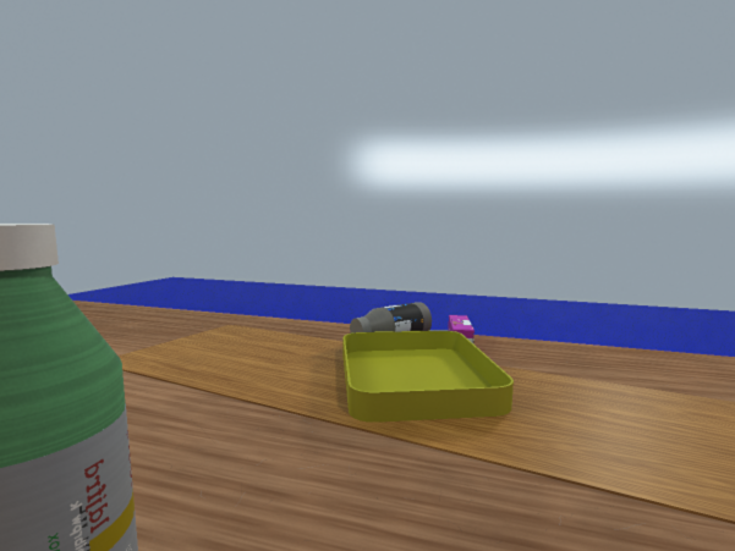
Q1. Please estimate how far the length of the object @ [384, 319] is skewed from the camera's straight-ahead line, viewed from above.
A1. Around 55 degrees.

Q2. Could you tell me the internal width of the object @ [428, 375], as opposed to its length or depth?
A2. Around 14.1 cm.

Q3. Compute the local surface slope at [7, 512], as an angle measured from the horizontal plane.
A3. Around 90 degrees.

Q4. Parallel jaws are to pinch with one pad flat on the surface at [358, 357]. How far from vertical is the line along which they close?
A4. Around 1 degree.

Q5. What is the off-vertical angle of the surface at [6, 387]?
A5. Around 28 degrees.

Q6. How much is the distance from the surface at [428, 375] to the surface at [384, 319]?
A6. Around 12.1 cm.

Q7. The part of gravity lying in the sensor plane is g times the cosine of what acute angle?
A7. Around 8 degrees.

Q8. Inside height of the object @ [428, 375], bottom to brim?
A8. Around 2.3 cm.

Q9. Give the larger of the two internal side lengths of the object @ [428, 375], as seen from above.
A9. Around 18.4 cm.

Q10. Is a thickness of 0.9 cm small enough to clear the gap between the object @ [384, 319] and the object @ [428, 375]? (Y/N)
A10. N.

